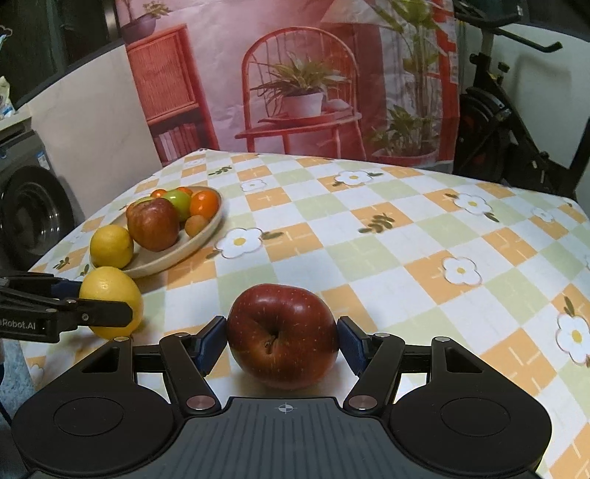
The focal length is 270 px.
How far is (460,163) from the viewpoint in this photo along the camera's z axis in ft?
3.57

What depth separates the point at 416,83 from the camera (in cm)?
82.0

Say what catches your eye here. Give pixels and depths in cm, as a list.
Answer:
- lemon (110, 285): 18.3 cm
- checked flower tablecloth (387, 239): 26.6 cm
- bowl (210, 231): 29.3 cm
- red apple (281, 337): 12.0 cm

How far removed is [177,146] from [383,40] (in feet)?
2.71

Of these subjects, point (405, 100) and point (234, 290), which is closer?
point (234, 290)

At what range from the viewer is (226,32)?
0.62m

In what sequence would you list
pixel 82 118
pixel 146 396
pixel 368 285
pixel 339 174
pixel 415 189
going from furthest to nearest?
1. pixel 82 118
2. pixel 339 174
3. pixel 415 189
4. pixel 368 285
5. pixel 146 396

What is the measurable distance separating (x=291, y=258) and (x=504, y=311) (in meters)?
0.21

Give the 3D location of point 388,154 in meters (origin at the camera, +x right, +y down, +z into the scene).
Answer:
(0.430, -0.415, 1.001)

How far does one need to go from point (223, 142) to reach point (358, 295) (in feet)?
2.63

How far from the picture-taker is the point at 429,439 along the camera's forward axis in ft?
0.13

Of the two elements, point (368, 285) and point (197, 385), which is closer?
point (197, 385)

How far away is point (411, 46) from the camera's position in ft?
2.36

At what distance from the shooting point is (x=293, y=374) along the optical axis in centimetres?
11.8

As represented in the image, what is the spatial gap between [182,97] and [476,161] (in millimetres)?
1250

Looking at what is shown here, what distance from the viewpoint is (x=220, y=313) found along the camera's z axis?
22.9 cm

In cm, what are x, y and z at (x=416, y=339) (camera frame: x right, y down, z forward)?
(9.6, 5.9, 17.4)

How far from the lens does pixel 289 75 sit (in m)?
0.76
